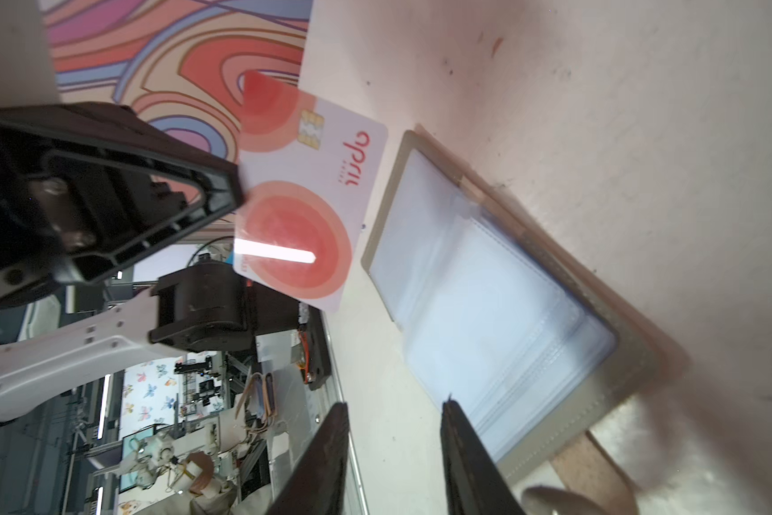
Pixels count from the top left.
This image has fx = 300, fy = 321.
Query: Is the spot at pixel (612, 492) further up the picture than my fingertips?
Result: No.
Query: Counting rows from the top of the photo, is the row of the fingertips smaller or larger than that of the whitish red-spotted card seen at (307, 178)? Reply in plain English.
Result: The row number is larger for the fingertips.
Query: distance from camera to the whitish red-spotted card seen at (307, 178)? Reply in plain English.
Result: Roughly 11.7 centimeters from the viewpoint.
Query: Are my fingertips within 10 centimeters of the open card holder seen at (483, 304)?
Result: yes
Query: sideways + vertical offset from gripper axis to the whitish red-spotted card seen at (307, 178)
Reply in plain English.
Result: Go 3.3 centimeters left and 5.7 centimeters up.
